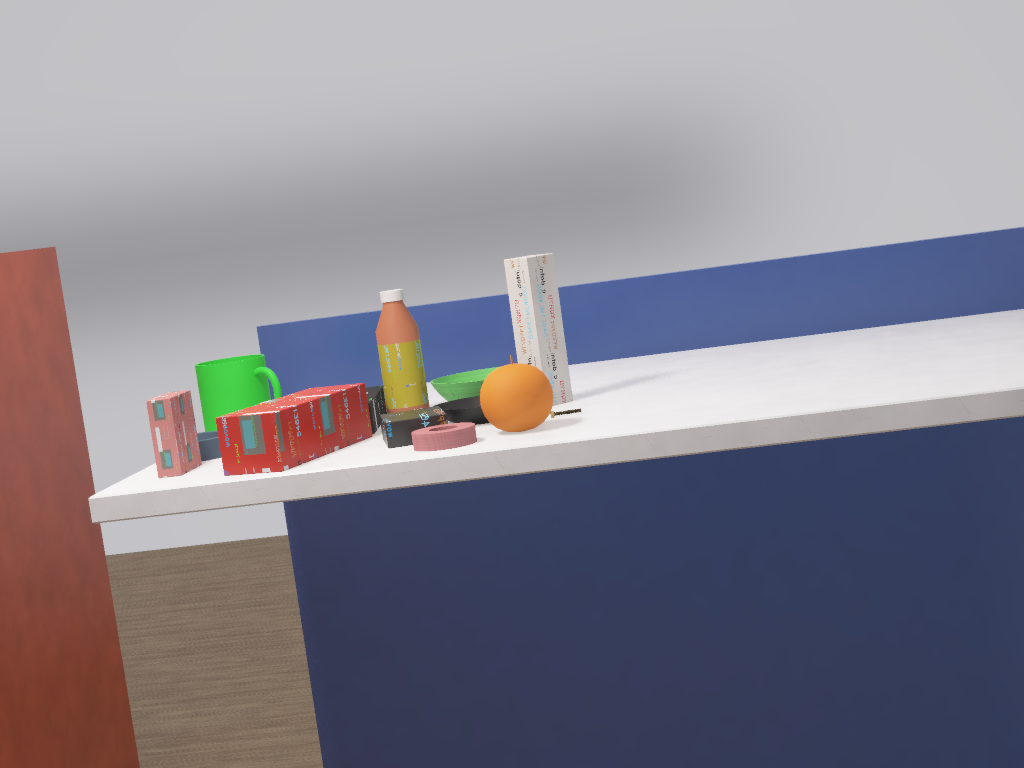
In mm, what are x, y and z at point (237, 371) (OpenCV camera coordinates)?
(-349, -16, 2296)

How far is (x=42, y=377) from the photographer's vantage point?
267.1 cm

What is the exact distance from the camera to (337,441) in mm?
2066

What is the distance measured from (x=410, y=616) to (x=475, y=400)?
26.06 inches

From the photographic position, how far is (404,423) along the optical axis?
79.46 inches

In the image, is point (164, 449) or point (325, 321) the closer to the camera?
point (164, 449)

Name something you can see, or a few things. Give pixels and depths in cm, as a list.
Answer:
- mug (233, 386): 229.6 cm

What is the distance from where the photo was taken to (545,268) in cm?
220.0

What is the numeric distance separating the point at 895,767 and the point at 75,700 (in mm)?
1218

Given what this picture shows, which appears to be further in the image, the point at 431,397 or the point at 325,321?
the point at 325,321

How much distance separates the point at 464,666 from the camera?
9.062ft

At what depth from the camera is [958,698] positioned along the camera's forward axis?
2.67 m

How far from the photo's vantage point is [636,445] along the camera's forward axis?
188.0 centimetres

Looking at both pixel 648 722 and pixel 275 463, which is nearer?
pixel 275 463

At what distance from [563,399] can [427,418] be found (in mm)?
252

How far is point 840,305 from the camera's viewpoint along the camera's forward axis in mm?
2627

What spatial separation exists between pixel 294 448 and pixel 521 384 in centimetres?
25.8

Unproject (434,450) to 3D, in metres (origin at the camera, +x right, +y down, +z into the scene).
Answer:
(-0.084, 0.072, 1.949)
